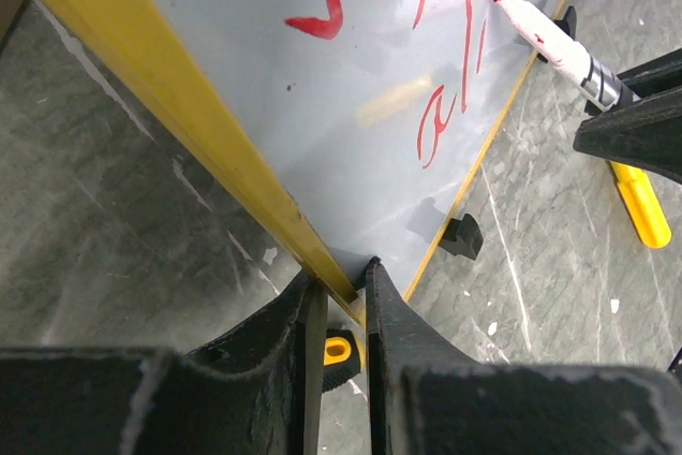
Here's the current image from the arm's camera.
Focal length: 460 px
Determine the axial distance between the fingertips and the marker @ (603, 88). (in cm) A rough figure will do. Roughly 4 centimetres
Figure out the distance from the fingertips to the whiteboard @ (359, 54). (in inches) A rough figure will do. Roughly 3 inches
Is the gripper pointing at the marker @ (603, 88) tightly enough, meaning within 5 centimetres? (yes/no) No
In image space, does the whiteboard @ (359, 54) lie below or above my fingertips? Above
